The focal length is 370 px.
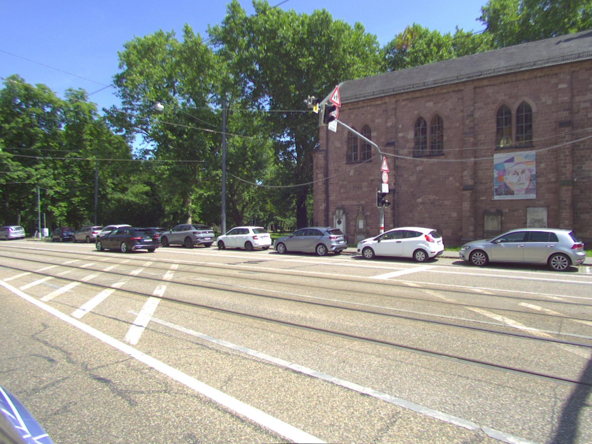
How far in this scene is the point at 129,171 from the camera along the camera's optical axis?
122 feet

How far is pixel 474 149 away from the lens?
21025 mm

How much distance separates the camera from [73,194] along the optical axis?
49.2 meters

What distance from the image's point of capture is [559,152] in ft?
61.0

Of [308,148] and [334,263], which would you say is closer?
[334,263]

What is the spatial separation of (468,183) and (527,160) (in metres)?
3.11

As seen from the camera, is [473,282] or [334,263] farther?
[334,263]

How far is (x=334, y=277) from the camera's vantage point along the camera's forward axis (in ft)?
36.5

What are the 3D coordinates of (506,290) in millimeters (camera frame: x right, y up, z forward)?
(5091, -1614, 8807)

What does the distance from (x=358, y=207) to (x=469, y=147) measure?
7572 millimetres

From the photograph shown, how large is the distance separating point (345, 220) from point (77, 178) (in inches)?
1580

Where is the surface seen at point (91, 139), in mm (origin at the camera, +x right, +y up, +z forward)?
(-27633, 10869, 50629)

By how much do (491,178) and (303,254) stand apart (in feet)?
37.4

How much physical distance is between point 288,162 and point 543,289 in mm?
35367

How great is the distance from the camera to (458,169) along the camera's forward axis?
845 inches

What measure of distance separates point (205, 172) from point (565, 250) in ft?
105

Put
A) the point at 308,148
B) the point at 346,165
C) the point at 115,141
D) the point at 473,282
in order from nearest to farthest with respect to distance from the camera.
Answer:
the point at 473,282 → the point at 346,165 → the point at 308,148 → the point at 115,141

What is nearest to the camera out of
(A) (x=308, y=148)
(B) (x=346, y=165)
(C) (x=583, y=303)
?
(C) (x=583, y=303)

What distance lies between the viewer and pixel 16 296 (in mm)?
8442

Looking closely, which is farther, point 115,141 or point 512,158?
point 115,141

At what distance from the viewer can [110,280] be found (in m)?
10.7

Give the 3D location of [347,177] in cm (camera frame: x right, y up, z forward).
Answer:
(354, 294, 2515)

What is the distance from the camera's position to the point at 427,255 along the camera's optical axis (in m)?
15.7
